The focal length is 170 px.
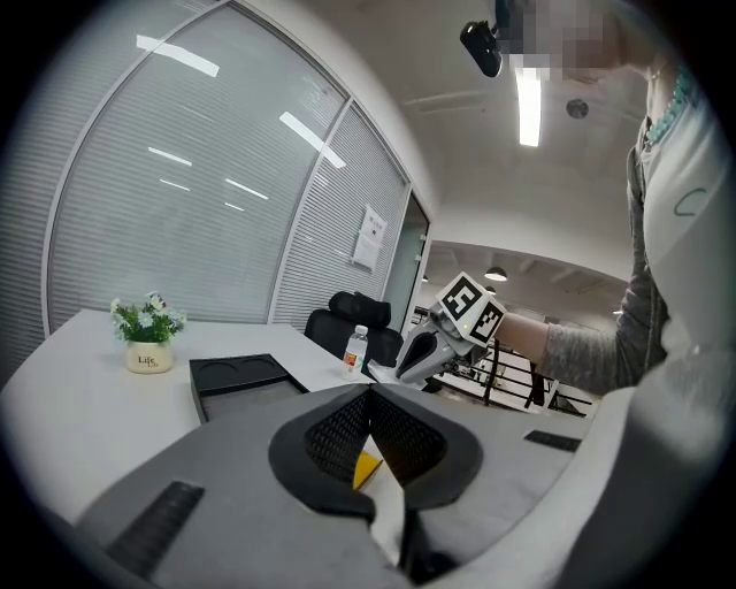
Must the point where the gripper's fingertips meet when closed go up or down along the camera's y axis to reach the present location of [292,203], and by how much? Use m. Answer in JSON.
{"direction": "up", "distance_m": 0.575}

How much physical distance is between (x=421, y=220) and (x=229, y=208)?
251.9 cm

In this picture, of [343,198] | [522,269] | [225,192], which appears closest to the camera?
[225,192]

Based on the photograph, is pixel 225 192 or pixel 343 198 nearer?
pixel 225 192

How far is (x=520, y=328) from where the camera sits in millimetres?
228

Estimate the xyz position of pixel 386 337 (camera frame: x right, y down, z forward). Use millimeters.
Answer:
(102, 234, 952)

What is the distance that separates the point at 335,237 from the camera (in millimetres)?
1165

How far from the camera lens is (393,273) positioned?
2586mm

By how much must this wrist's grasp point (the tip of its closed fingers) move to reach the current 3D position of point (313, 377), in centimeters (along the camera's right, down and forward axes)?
(-18.5, 21.0, 40.1)

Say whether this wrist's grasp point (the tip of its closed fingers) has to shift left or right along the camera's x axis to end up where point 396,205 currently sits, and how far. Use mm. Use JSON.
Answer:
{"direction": "right", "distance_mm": 281}

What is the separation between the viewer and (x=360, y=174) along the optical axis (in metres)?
1.191

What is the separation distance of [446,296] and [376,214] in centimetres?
137.9

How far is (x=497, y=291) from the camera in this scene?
3.912m

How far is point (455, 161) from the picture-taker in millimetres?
2446

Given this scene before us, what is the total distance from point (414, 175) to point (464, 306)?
7.259 ft

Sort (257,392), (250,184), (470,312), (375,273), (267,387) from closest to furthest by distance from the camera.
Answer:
(470,312), (257,392), (267,387), (250,184), (375,273)

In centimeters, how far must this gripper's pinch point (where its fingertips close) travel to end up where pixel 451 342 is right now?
17.5

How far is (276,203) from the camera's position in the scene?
78.2 centimetres

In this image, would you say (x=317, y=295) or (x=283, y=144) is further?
(x=317, y=295)

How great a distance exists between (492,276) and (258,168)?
14.857 ft

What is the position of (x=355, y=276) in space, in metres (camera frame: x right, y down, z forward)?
(-0.108, -0.164, 1.441)

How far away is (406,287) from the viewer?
103.07 inches

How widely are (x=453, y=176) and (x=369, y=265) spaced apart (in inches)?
108.01

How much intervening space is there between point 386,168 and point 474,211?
75.00 inches

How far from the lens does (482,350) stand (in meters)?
0.234

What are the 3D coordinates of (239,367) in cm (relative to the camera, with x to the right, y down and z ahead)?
(-28.9, 16.0, 31.9)

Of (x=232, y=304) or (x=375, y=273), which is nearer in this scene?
(x=232, y=304)
